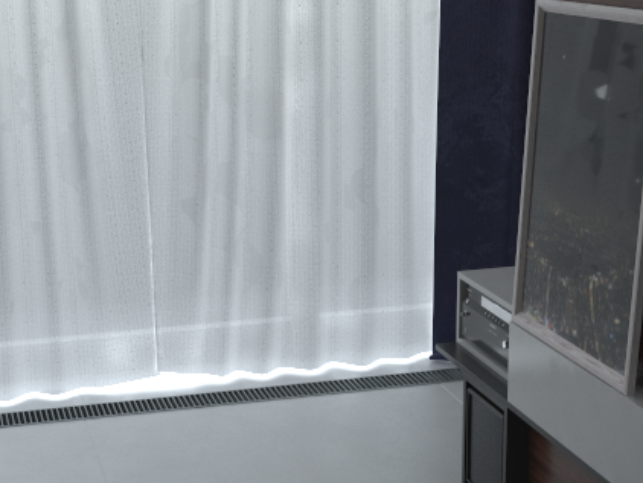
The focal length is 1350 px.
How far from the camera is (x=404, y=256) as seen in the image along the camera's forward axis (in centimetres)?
424

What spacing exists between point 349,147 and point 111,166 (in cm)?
73

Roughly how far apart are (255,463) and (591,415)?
1.10m

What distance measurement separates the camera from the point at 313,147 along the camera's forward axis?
406 cm

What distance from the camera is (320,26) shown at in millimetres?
3981

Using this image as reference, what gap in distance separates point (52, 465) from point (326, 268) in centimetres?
112

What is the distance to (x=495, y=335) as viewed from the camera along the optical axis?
3270 mm

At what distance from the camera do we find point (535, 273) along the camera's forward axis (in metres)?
2.94

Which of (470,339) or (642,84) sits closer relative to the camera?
(642,84)

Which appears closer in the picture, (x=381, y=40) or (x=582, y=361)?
(x=582, y=361)

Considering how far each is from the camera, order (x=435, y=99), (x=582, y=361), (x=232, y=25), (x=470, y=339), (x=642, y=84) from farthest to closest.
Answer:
(x=435, y=99) → (x=232, y=25) → (x=470, y=339) → (x=582, y=361) → (x=642, y=84)

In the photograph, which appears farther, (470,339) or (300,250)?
(300,250)

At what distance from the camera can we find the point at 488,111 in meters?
4.17

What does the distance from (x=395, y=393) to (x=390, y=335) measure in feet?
1.00

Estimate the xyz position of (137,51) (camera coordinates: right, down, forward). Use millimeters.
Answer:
(-528, -549, 3845)

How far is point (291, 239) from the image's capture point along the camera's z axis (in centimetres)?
414

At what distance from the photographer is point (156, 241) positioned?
13.1 feet

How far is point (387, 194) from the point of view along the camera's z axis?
4208 mm

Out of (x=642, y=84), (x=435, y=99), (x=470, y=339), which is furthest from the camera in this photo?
(x=435, y=99)

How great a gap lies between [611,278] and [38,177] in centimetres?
183

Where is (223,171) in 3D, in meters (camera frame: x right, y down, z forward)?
(-0.29, -0.21, 4.01)

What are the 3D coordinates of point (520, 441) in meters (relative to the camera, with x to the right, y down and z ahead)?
(0.45, 0.45, 3.12)

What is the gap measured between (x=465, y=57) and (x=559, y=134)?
136cm
